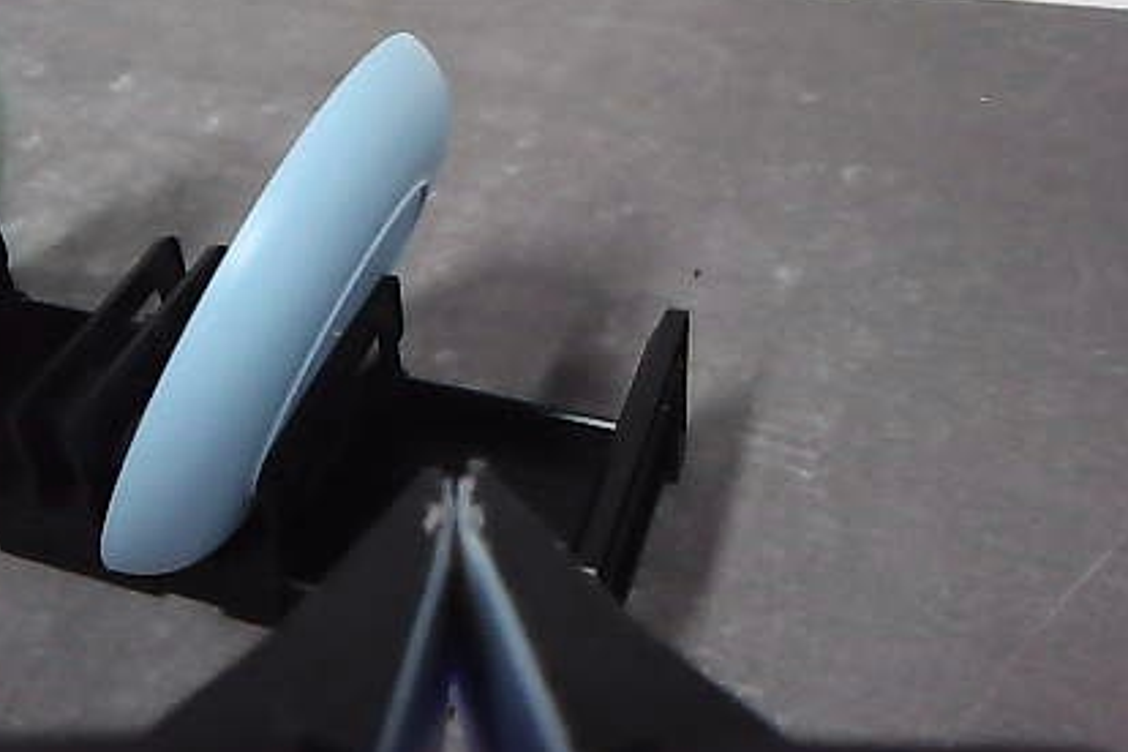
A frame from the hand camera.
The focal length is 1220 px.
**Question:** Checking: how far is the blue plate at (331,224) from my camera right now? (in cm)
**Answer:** 32.9 cm

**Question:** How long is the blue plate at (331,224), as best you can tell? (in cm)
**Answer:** 17.9 cm

